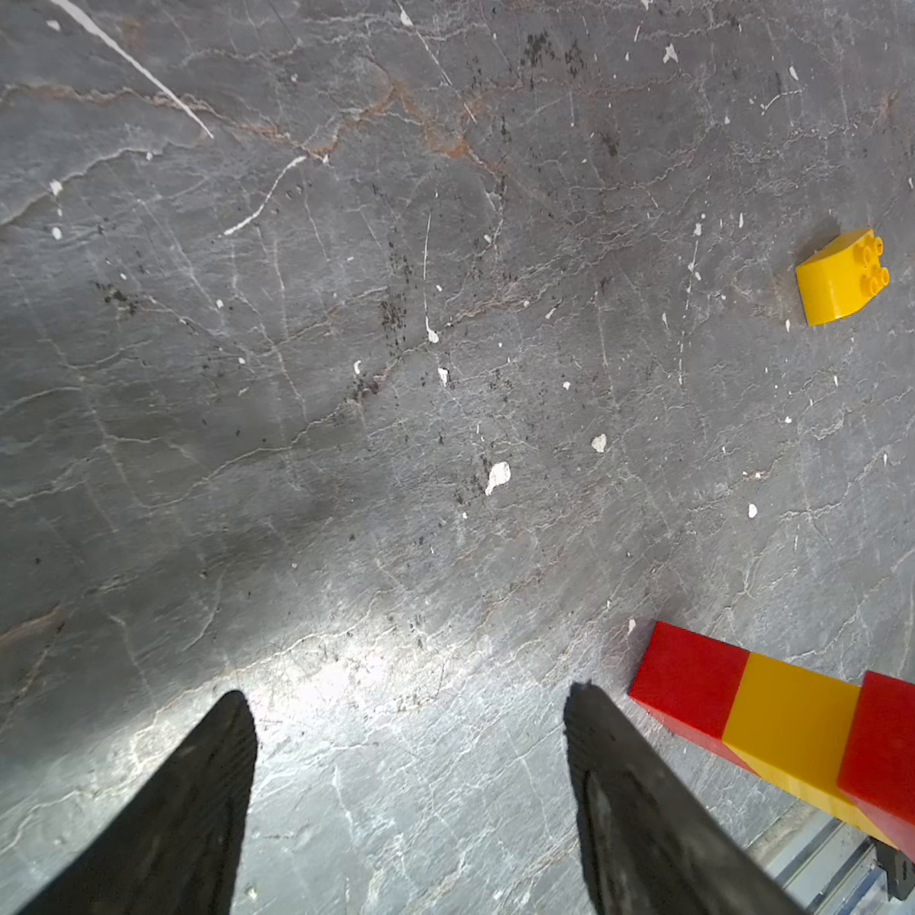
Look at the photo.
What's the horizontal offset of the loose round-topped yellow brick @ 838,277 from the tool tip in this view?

Something like 22.3 cm to the right.

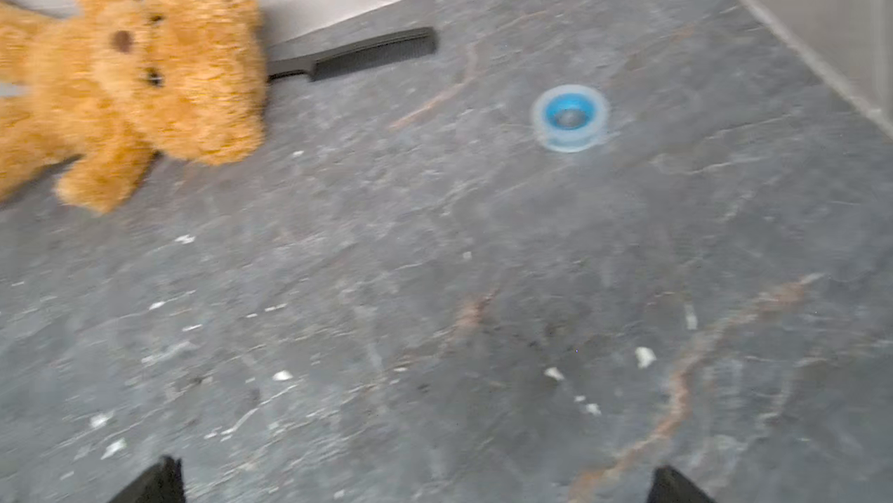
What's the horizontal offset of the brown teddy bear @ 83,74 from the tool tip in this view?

Something like 28.2 cm to the left.

